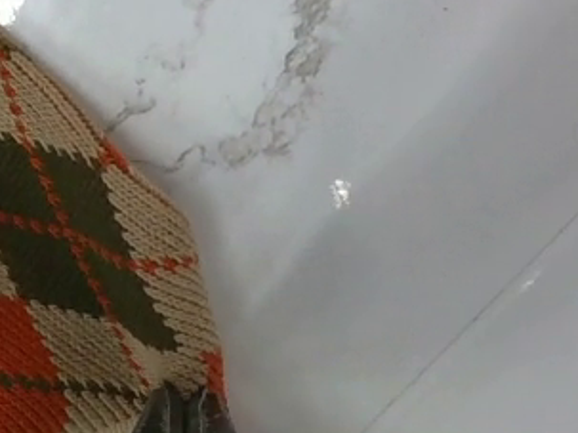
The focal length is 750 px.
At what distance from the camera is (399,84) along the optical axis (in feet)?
0.473

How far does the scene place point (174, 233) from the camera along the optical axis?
0.468 ft

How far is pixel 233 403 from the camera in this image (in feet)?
0.520

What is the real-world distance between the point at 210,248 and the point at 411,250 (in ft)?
0.130

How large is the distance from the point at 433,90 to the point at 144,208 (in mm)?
58

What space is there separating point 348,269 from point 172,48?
55 millimetres

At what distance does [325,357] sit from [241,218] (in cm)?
3.5

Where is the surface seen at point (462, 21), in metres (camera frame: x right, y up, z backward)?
(0.030, 0.034, -0.142)

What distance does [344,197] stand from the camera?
0.149m

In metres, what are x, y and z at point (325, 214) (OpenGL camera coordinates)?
(0.007, 0.000, -0.149)

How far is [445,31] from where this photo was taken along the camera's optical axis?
0.467ft

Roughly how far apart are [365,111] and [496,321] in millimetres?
51

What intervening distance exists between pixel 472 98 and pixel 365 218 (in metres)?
0.029

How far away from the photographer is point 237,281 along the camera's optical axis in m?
0.152

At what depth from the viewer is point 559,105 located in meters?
0.147

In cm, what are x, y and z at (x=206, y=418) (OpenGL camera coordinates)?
(-1.4, -3.4, -12.3)

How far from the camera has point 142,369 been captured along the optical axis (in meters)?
0.150

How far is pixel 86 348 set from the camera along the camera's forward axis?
0.149 m
